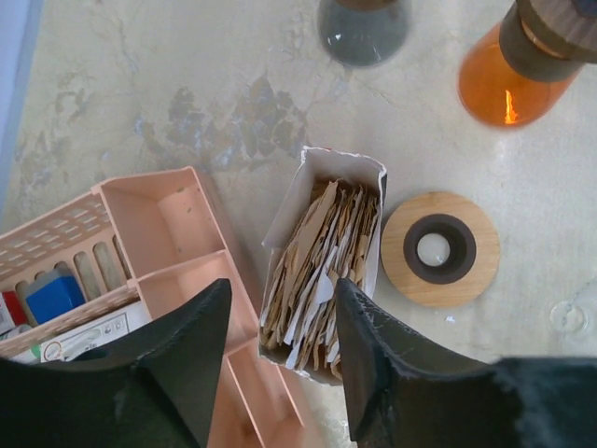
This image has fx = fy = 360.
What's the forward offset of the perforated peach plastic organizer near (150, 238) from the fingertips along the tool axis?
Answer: 129 millimeters
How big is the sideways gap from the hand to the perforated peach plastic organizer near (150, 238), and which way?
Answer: left 127 millimeters
